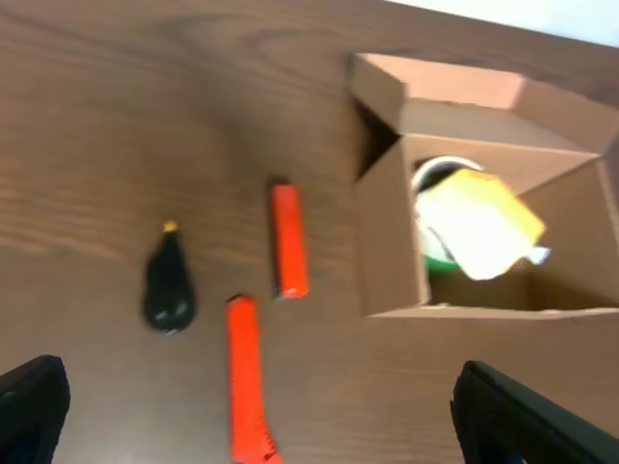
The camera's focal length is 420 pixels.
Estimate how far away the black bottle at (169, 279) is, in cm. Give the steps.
Physical span ≈ 9.7 cm
Endpoints: (169, 221), (169, 333)
Span in pixels = 333 - 221 = 112 px
Depth = focal length · physical span / span in pixels = 420 · 9.7 / 112 = 36.4 cm
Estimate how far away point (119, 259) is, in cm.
36.4
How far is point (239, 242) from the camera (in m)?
0.388
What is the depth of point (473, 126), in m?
0.386
